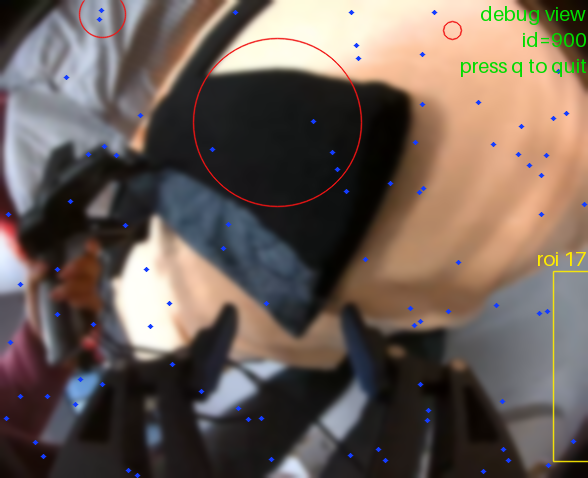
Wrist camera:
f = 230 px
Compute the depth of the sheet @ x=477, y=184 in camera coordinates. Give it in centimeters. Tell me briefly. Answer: About 7.0 centimeters from the camera.
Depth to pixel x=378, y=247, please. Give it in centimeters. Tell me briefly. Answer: It's about 10.4 centimeters away.
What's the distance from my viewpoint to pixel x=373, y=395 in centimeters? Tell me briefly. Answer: The depth is 6.2 centimeters.
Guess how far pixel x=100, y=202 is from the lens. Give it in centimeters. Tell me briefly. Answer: Depth: 50.5 centimeters.
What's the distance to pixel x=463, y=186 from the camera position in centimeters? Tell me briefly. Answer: Pixel x=463, y=186 sits about 7.5 centimeters away.
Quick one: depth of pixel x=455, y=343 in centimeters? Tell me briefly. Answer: Close to 47.0 centimeters.
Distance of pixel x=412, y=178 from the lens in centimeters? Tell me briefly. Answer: It's roughly 9.0 centimeters from the lens.
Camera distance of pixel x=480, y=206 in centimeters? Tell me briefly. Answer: Somewhere near 7.1 centimeters.
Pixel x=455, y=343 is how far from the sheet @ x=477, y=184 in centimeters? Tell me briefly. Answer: About 63.0 centimeters.
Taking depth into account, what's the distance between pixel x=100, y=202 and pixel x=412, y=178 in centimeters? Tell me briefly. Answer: Looks like 77.3 centimeters.
